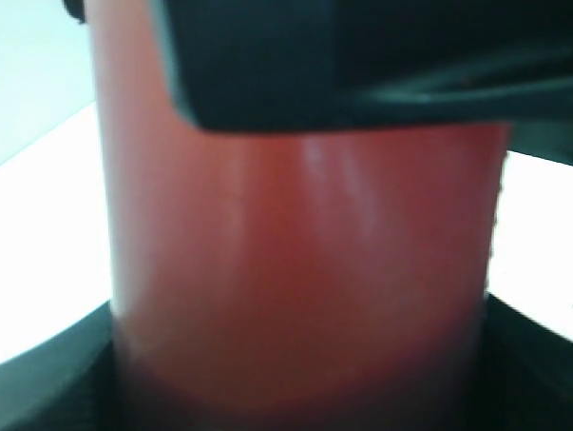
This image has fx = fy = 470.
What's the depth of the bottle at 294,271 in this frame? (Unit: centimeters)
6.7 centimeters
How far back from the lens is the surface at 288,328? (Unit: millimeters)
70 millimeters
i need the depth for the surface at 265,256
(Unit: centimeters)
6.6 centimeters
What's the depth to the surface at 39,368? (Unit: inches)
3.0 inches
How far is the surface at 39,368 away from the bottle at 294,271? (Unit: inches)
1.7 inches
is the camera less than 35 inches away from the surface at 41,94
Yes
